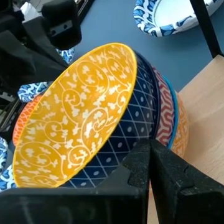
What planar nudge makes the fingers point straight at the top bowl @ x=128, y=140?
left: 1.2 cm, up: 0.4 cm
